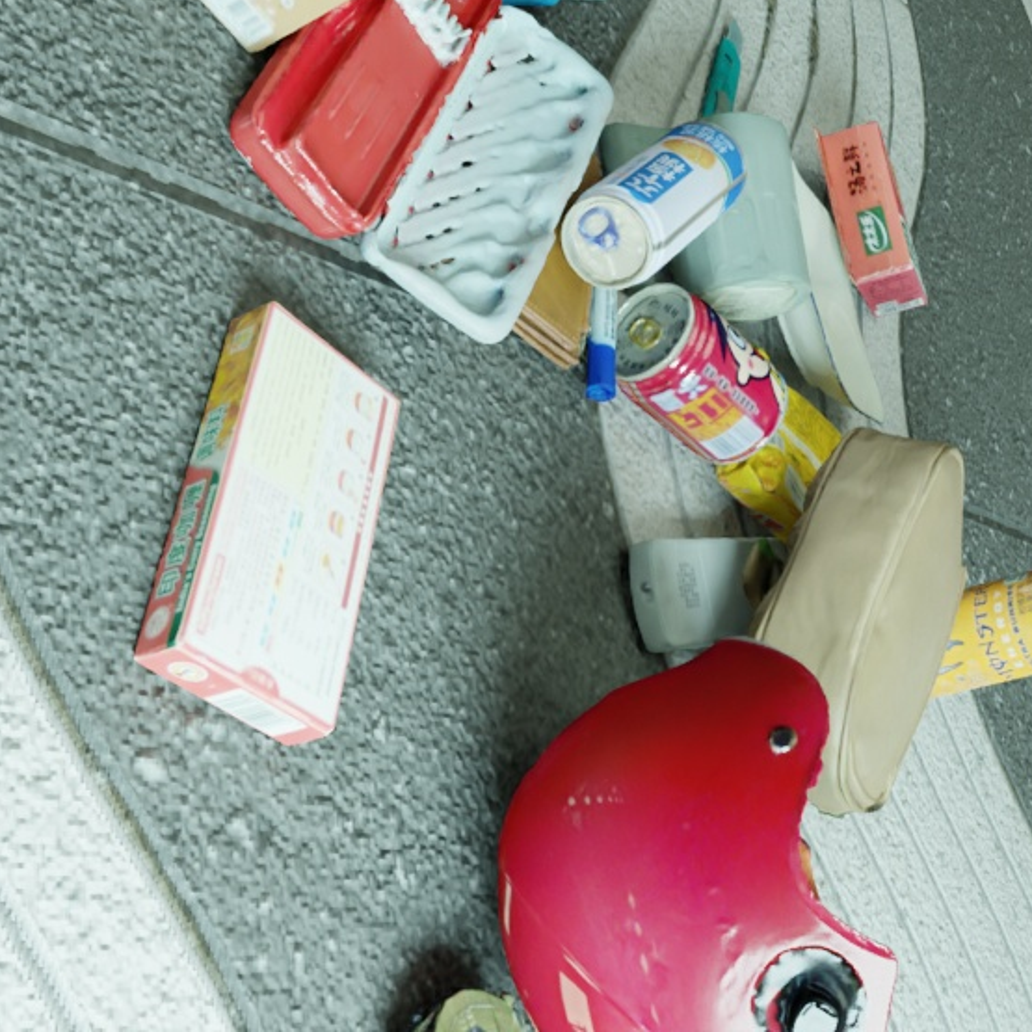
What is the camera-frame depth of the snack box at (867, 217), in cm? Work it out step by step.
Edge pixels: (844, 128), (894, 313)
Actual size across the view ≈ 13.5 cm
Size in pixels = √((894 - 844)² + (313 - 128)²) = 192 px
Focal length ≈ 1710 px
Distance from the camera = focal length × actual size / size in pixels = 1710 × 13.5 / 192 = 120.2 cm
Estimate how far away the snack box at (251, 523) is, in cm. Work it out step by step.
Edge pixels: (326, 342), (223, 712)
Actual size across the view ≈ 14.8 cm
Size in pixels = √((326 - 223)² + (712 - 342)²) = 384 px
Distance from the camera = focal length × actual size / size in pixels = 1710 × 14.8 / 384 = 65.9 cm
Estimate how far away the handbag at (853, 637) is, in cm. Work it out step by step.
Edge pixels: (934, 442), (821, 812)
Actual size across the view ≈ 20.8 cm
Size in pixels = √((934 - 821)² + (812 - 442)²) = 387 px
Distance from the camera = focal length × actual size / size in pixels = 1710 × 20.8 / 387 = 91.9 cm
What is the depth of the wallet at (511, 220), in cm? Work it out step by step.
Edge pixels: (522, 34), (486, 344)
Actual size across the view ≈ 16.0 cm
Size in pixels = √((522 - 486)² + (344 - 34)²) = 312 px
Distance from the camera = focal length × actual size / size in pixels = 1710 × 16.0 / 312 = 87.7 cm
